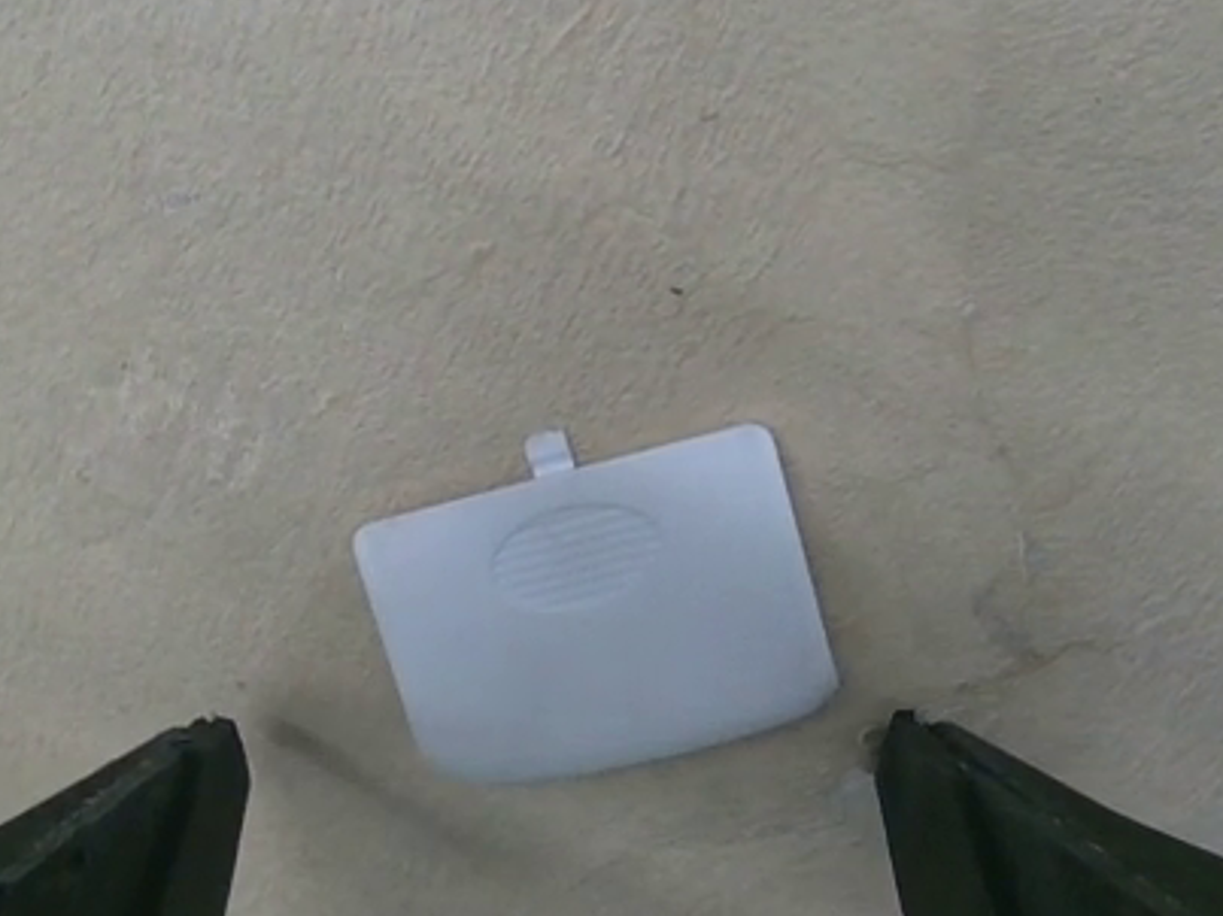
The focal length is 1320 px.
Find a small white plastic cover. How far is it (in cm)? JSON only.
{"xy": [596, 605], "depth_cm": 14.7}
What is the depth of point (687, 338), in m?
0.142
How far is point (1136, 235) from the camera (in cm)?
13.4
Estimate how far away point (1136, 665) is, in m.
0.148
